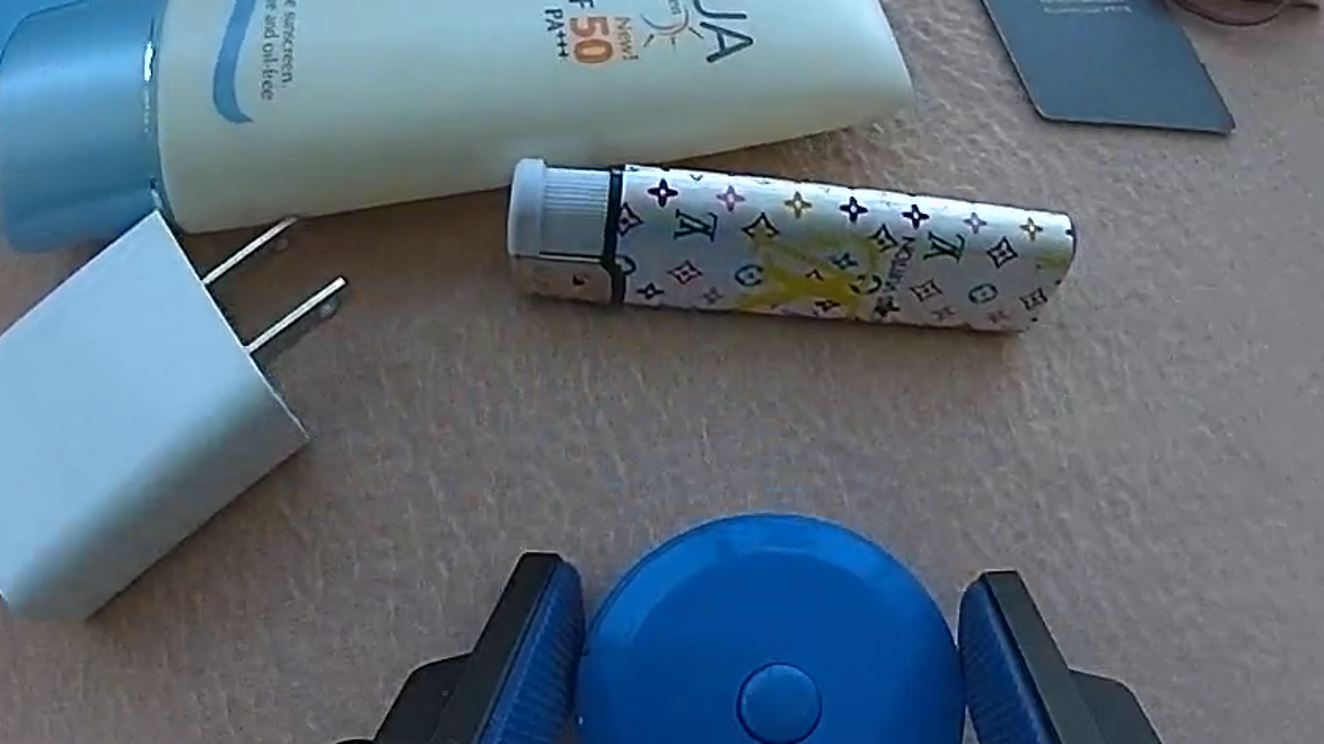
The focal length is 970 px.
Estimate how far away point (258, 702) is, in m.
0.110
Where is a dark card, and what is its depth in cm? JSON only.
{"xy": [1084, 27], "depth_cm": 18.8}
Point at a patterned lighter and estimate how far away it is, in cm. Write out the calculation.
Pixel: (595, 233)
Endpoints: (508, 225), (1068, 267)
Apparent size = sqrt((1068 - 508)^2 + (267 - 225)^2) = 562 px
Physical size: about 8.0 cm
Distance = focal length * physical size / apparent size = 970 * 8.0 / 562 = 13.8 cm
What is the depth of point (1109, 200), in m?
0.171
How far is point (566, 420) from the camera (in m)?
0.135
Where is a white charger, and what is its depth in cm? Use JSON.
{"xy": [115, 419], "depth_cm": 9.8}
